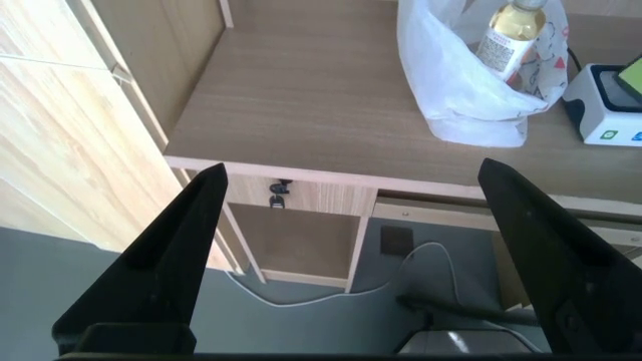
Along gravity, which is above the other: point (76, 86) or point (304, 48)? Point (76, 86).
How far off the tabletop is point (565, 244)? Roughly 295 millimeters.
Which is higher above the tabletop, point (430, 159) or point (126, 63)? Point (126, 63).
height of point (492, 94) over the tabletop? Roughly 105 millimeters.
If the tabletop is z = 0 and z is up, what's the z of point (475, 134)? Roughly 39 millimeters.
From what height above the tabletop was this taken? Roughly 375 millimeters.
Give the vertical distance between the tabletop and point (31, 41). Roughly 138 millimeters.
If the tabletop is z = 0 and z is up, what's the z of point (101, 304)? Roughly 300 millimeters.
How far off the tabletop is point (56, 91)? Roughly 60 millimeters.
